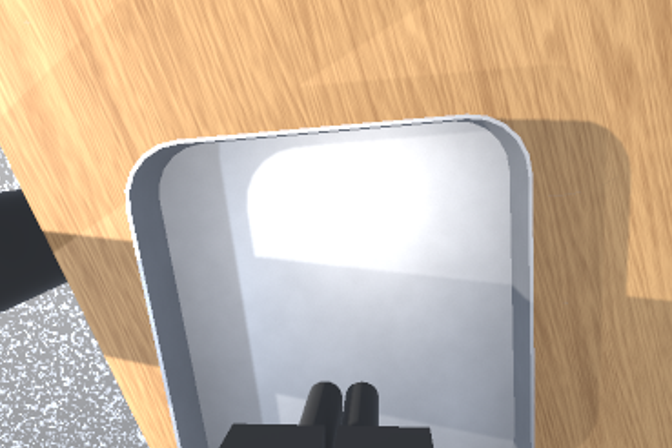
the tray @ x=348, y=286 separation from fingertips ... 0.187 m
